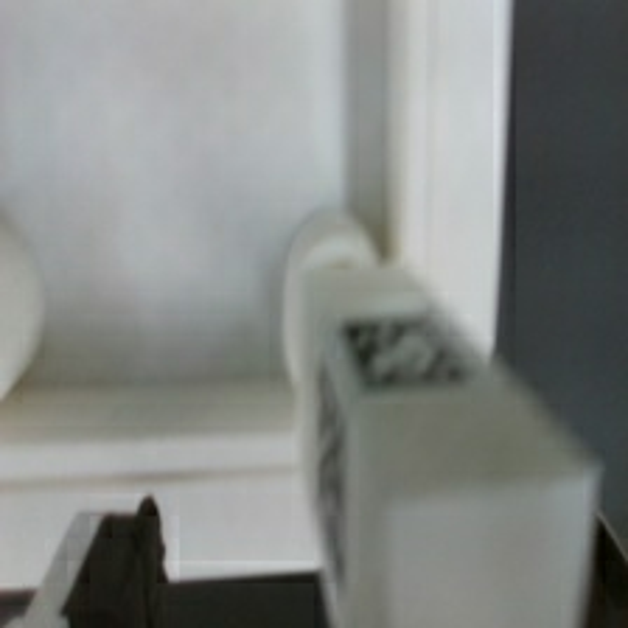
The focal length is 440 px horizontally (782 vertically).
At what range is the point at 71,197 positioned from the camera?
145 millimetres

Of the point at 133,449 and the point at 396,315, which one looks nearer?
the point at 396,315

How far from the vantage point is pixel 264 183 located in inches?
5.83

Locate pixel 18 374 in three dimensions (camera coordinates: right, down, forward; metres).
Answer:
(-0.096, 0.012, 0.142)

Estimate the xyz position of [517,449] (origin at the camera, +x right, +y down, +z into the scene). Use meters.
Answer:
(0.029, 0.012, 0.065)

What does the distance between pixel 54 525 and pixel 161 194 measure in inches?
2.62

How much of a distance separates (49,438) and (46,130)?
0.055 m

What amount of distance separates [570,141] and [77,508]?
176 mm

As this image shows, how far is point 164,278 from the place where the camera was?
0.152 m

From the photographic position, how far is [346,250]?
0.126 m

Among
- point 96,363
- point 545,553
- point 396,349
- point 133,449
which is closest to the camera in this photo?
point 545,553

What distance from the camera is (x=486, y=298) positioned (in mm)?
132

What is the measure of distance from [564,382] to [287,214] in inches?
4.39

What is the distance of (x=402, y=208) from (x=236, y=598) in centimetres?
11.1

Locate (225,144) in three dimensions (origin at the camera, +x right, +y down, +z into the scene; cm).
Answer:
(-3.0, -3.0, 14.5)

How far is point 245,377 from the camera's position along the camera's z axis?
6.24 inches

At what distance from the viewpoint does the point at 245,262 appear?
0.498ft

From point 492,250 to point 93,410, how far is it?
128 mm

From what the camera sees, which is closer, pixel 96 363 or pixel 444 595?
pixel 444 595

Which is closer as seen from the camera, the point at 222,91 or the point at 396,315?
the point at 396,315

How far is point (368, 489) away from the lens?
66mm

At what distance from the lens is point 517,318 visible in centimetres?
16.4

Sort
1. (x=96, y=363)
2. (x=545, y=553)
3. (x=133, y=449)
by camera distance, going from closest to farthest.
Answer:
(x=545, y=553) → (x=133, y=449) → (x=96, y=363)
